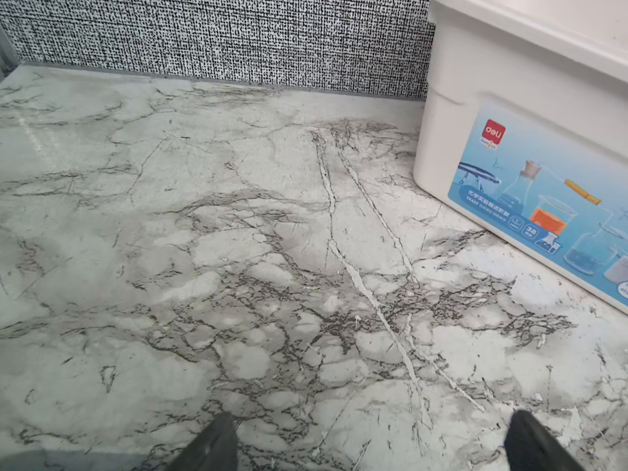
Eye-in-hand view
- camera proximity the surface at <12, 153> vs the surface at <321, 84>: the surface at <12, 153>
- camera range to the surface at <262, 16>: 0.45 m
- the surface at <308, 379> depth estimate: 0.23 m
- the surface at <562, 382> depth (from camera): 0.23 m
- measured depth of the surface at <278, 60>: 0.48 m
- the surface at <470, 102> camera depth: 0.25 m
